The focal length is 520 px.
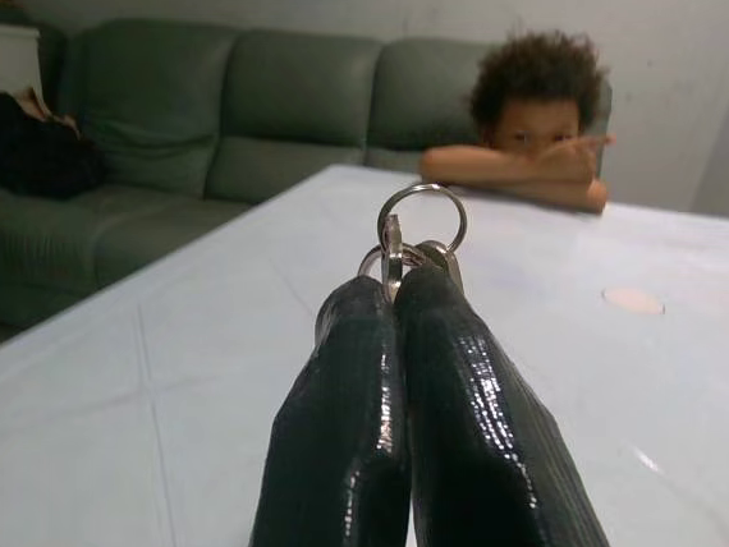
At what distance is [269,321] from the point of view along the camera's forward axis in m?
0.355

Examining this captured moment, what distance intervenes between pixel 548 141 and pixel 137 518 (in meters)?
0.754

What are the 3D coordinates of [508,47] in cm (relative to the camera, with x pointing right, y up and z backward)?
(21.6, 34.1, -78.5)

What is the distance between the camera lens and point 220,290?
1.280 ft

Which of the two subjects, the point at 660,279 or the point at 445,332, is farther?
the point at 660,279

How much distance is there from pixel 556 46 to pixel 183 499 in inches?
30.77

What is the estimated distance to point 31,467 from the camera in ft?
0.713

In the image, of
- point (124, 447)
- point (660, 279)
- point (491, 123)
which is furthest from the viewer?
point (491, 123)

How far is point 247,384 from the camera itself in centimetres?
28.8

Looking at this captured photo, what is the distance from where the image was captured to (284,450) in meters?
0.063

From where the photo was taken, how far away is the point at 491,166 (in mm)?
780

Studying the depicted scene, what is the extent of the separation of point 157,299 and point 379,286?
0.312 metres

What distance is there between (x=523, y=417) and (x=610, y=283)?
0.480 meters

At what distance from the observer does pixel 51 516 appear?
19.7 centimetres

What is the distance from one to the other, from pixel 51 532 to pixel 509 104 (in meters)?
0.765

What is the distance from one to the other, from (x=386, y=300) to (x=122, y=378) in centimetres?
24.1

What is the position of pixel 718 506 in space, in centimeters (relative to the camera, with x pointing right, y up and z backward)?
(16.3, -10.8, -24.4)

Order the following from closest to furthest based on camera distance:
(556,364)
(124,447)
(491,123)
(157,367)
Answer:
(124,447), (157,367), (556,364), (491,123)

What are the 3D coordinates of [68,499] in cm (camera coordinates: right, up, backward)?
(-11.9, -9.1, -20.5)

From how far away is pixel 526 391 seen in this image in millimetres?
68

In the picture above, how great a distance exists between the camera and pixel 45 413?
0.813ft

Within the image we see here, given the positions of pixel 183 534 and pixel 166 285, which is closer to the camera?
pixel 183 534

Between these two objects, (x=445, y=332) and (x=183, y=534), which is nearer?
(x=445, y=332)
